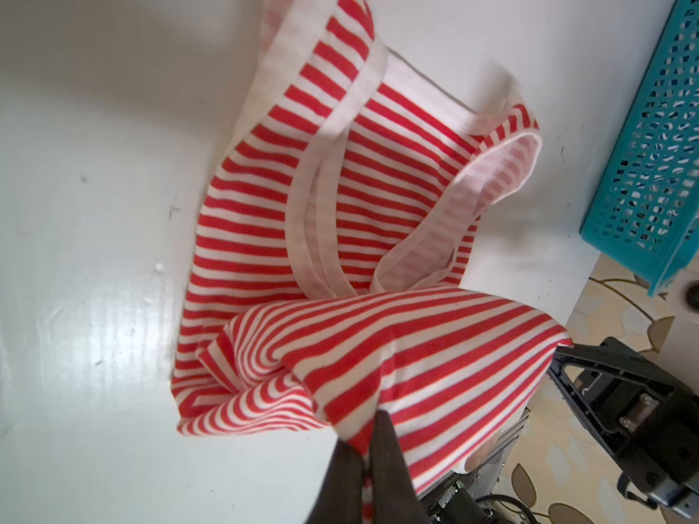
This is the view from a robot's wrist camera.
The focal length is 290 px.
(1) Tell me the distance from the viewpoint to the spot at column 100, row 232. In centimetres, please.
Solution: 12.2 cm
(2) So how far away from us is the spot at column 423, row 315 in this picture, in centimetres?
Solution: 11.9 cm
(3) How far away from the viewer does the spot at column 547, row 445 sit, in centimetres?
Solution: 64.4 cm
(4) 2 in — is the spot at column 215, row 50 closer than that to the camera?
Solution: No
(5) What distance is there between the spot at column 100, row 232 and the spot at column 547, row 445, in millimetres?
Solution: 863 mm
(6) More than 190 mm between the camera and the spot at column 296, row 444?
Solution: Yes
